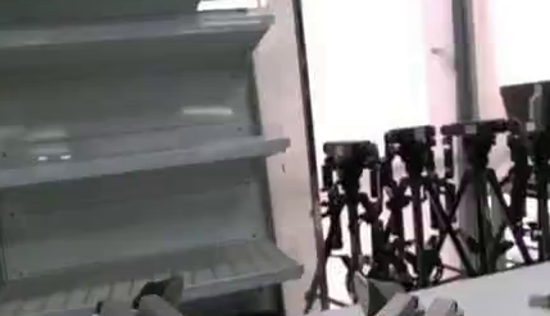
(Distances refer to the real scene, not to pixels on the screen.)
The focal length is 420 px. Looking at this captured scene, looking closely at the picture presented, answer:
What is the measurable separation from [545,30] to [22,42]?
91.68 inches

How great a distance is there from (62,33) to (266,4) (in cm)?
56.1

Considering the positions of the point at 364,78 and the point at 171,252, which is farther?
the point at 364,78

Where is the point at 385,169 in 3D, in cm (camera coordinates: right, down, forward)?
(35.9, 4.0, 142.0)

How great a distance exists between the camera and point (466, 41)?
2.055 metres

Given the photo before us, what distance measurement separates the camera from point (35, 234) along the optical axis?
130.6 cm

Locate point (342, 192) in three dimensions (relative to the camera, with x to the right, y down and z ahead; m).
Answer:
(0.223, 0.117, 1.428)

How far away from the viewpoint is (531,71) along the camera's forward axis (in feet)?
7.229

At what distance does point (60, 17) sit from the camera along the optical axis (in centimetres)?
139.1

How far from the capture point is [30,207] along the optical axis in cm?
130.2

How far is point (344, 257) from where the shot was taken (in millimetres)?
1530

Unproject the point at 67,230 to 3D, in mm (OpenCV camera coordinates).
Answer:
(-686, 241, 1336)

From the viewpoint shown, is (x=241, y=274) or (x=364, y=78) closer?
(x=241, y=274)

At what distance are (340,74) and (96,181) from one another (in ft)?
3.614

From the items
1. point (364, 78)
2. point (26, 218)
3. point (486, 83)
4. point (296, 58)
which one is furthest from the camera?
point (486, 83)

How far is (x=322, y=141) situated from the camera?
184.2cm

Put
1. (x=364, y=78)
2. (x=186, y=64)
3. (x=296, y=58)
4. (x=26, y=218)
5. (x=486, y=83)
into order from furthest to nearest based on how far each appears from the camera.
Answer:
(x=486, y=83) > (x=364, y=78) > (x=186, y=64) > (x=26, y=218) > (x=296, y=58)

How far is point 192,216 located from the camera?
146.0 cm

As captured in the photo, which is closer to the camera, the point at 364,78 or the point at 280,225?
the point at 280,225

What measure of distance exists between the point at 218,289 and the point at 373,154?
60.6 cm

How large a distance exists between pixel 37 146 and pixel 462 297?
1285mm

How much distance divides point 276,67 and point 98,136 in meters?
0.648

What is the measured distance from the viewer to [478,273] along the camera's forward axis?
1601mm
